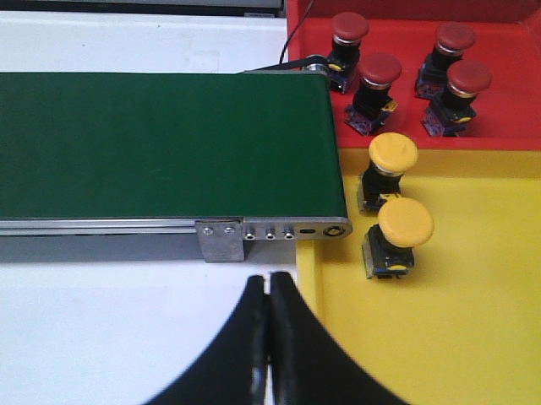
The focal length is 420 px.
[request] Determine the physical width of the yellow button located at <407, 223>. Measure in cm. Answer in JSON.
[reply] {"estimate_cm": 3.6}
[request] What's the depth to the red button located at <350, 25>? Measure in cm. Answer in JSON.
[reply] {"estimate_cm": 40.7}
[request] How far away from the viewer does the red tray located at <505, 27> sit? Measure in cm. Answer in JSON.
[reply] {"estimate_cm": 53.4}
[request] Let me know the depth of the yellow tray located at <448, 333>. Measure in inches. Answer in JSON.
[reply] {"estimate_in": 12.7}
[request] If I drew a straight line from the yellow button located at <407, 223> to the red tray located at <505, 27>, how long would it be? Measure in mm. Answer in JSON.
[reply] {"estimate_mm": 397}
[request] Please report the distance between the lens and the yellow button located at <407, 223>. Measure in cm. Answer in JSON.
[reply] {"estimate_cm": 28.7}
